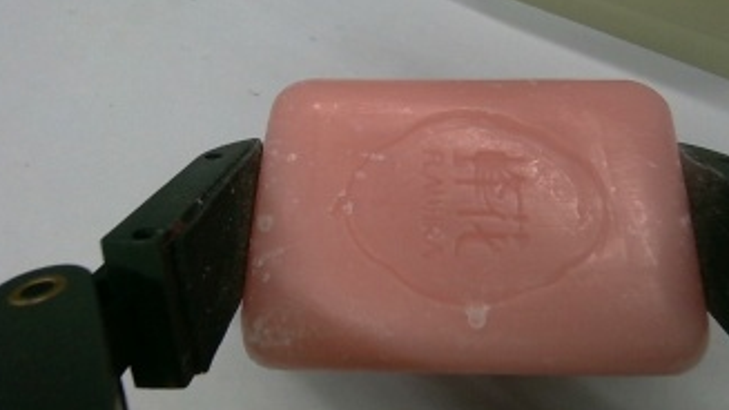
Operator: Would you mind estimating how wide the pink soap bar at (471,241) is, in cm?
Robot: 4.8
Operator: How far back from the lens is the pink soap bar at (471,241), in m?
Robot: 0.079
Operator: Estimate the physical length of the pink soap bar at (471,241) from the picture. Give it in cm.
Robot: 7.3
